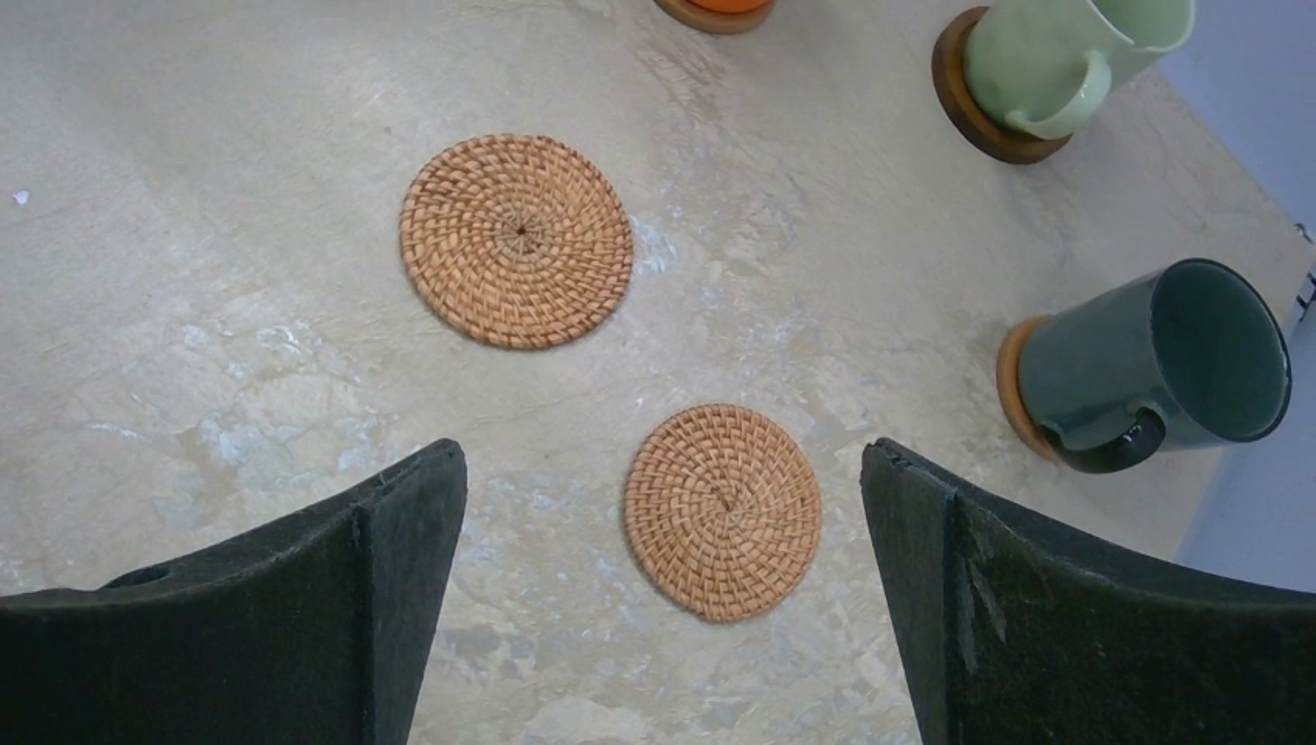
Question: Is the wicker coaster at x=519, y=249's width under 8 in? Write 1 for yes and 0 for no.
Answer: 1

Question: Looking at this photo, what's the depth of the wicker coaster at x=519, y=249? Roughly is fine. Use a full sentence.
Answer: Looking through the camera, the wicker coaster at x=519, y=249 is about 12 in away.

